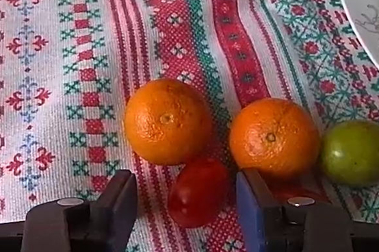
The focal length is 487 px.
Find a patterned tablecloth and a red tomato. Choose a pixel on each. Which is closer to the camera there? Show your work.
Patterned tablecloth: at (8, 19), depth ≈ 21.3 cm
Red tomato: at (197, 191), depth ≈ 16.1 cm
Compare the depths: 16.1 < 21.3
Closer to the camera: red tomato
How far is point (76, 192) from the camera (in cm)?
16.2
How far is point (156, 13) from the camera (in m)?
0.221
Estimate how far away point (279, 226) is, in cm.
10.5
